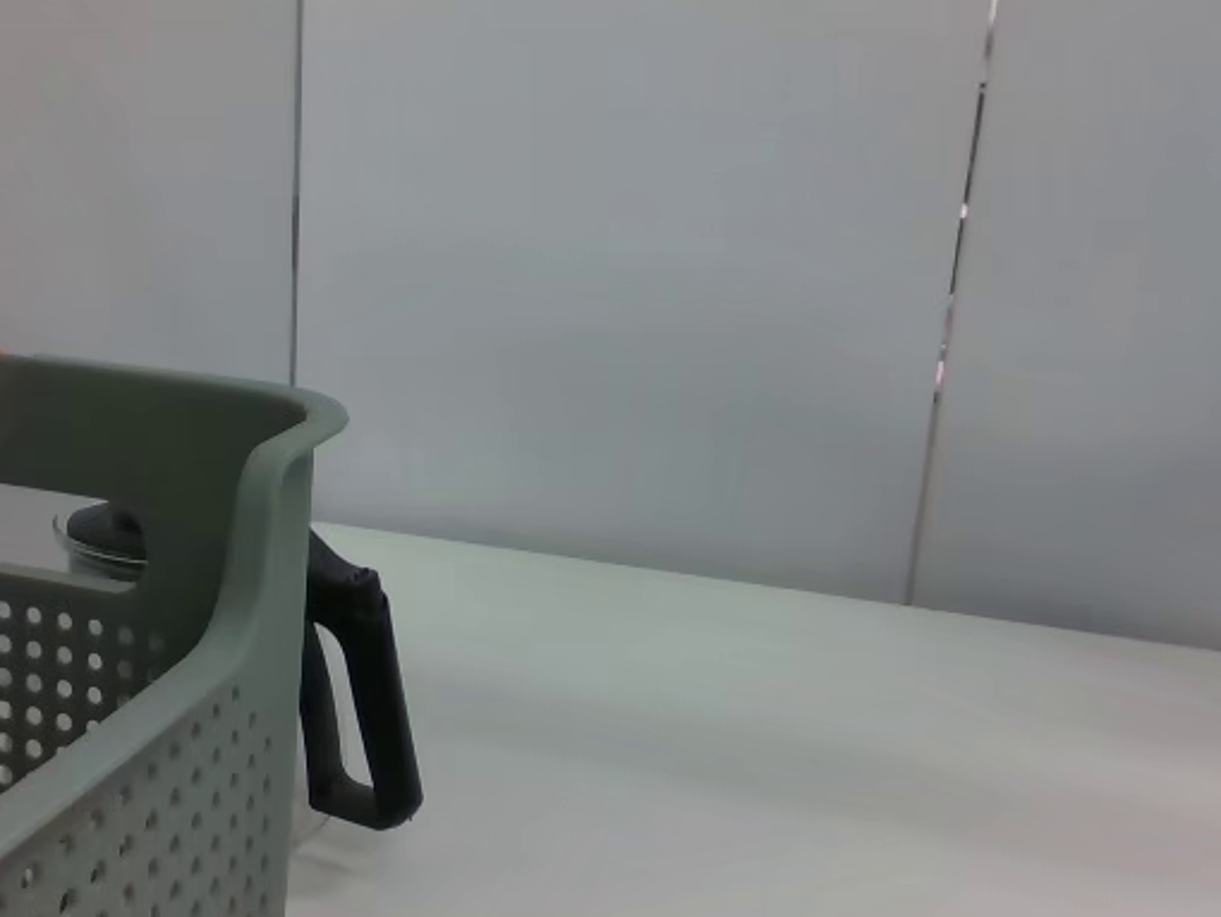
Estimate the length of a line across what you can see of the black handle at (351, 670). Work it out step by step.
Physical span ≈ 9.6 cm
Endpoints: (339, 556), (369, 827)
Span in pixels = √((369 − 339)² + (827 − 556)²) = 273 px
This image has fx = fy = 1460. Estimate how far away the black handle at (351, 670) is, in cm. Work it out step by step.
Depth = focal length × physical span / span in pixels = 1460 × 9.6 / 273 = 51.3 cm
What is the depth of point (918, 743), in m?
0.658
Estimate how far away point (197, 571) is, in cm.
39.4
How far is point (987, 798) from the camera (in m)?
0.609
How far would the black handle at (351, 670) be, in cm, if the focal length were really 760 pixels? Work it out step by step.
Depth = focal length × physical span / span in pixels = 760 × 9.6 / 273 = 26.7 cm
